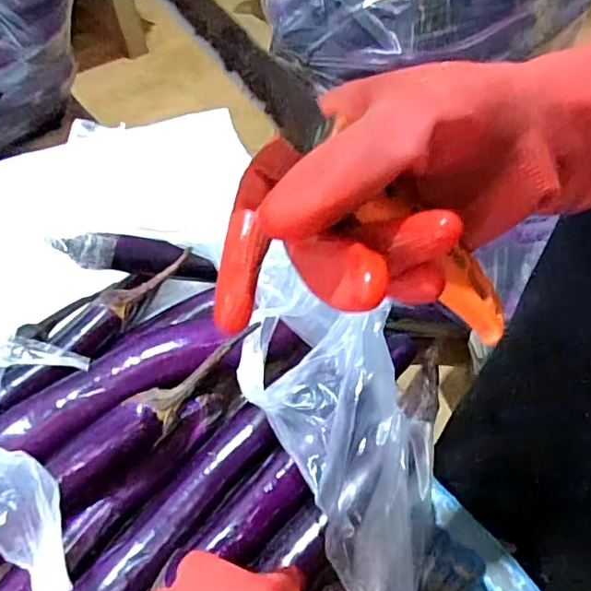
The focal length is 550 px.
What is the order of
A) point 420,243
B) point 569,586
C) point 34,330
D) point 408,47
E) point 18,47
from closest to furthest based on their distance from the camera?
point 420,243
point 569,586
point 34,330
point 18,47
point 408,47

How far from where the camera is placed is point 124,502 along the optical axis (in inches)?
19.04

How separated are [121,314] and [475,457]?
0.353m

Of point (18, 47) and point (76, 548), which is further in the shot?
point (18, 47)

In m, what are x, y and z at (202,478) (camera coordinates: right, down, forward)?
(-0.078, 0.154, 0.479)

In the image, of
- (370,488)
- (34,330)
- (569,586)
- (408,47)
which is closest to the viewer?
(370,488)

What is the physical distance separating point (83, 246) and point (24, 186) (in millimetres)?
286

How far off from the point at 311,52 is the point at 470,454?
623mm

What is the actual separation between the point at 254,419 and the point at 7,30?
1.900 ft

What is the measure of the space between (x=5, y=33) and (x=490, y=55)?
2.256 ft

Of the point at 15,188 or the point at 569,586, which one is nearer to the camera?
the point at 569,586

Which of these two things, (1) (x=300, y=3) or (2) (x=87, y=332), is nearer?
(2) (x=87, y=332)

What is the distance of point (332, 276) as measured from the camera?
184 millimetres

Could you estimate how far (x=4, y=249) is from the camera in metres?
0.774

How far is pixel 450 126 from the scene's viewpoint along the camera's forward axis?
0.171 m

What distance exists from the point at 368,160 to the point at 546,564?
0.425 metres

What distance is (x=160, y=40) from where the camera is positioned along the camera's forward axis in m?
1.357

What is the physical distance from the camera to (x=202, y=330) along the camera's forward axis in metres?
0.527

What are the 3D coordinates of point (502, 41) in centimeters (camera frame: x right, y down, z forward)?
(32.6, -39.9, 82.7)

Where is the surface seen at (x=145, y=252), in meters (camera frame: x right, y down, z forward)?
(-0.153, -0.045, 0.575)

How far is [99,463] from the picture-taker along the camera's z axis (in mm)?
463

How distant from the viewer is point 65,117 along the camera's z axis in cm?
92.0

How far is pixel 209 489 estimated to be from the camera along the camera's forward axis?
1.553 feet
